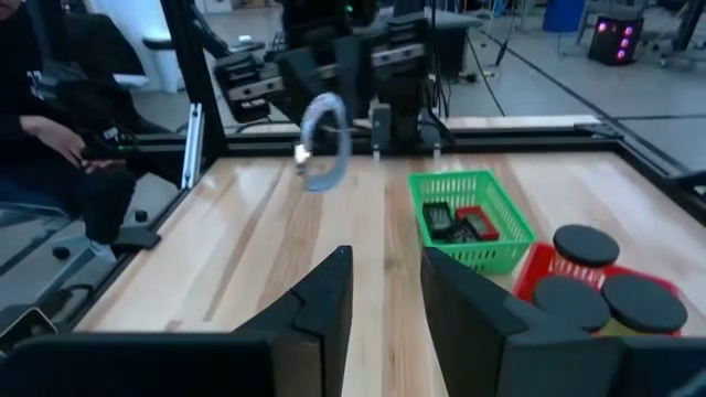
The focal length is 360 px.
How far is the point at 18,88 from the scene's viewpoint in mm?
1070

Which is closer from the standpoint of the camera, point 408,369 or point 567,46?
point 408,369

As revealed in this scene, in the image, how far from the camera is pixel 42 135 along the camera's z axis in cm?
104.0

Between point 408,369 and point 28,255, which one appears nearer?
point 408,369

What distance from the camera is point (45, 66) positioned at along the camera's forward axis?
2.039ft

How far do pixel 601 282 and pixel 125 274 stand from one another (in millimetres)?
496

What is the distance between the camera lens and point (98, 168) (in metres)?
1.160

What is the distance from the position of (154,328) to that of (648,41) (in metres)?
5.503

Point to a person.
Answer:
(66, 122)

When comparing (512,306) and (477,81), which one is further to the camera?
(477,81)

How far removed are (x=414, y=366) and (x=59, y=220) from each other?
1.472 meters

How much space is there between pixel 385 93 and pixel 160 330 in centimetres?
46.3

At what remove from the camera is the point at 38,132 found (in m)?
1.043

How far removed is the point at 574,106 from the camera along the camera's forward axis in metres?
3.044

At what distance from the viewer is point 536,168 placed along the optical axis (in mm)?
594

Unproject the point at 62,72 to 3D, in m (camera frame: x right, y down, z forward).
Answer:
(-0.514, -0.227, 0.627)

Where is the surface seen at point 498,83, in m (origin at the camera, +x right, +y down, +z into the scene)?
(1.486, -1.206, 3.664)

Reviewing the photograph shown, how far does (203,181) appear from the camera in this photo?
618 millimetres
